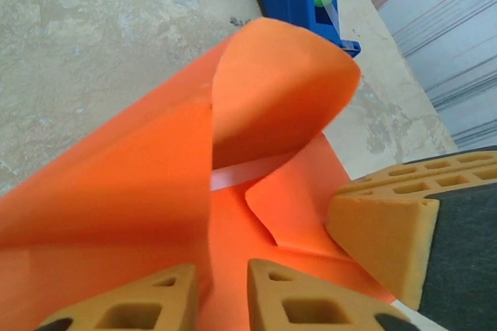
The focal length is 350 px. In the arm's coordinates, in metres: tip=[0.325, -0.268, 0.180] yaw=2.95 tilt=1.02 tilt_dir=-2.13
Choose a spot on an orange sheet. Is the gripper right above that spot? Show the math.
Orange sheet: pixel (117, 211)
Spot straight below the gripper: (88, 300)
Gap right in the image ≈ -0.032 m (measured parallel to the ground, though from here the point appears right of the landing spot)
Gap up in the image ≈ 0.010 m
Image right, in the arm's axes = (cos(yaw), sin(yaw)) = (cos(2.95), sin(2.95)) = (-0.982, 0.190)
Image up, in the arm's axes = (-sin(yaw), cos(yaw)) = (-0.190, -0.982)
Move = gap right · image right + gap up · image up = -0.032 · (-0.982, 0.190) + 0.010 · (-0.190, -0.982) = (0.030, -0.016) m
Goal = tip + move = (0.325, -0.268) + (0.030, -0.016) = (0.355, -0.284) m
Length of the move = √(0.030² + (-0.016)²) = 0.034 m
Lined up (within 0.02 m)? 0.034 ≥ 0.02, so no
